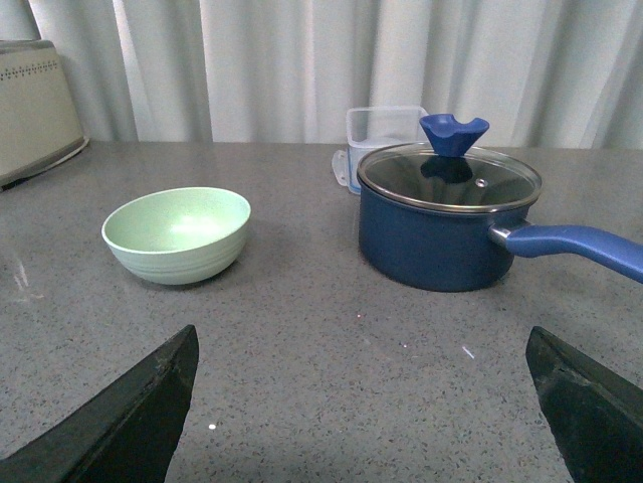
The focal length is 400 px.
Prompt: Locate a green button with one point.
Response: Green button not found

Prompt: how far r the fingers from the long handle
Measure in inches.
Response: Approx. 9.1 inches

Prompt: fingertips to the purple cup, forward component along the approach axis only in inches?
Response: Purple cup not visible

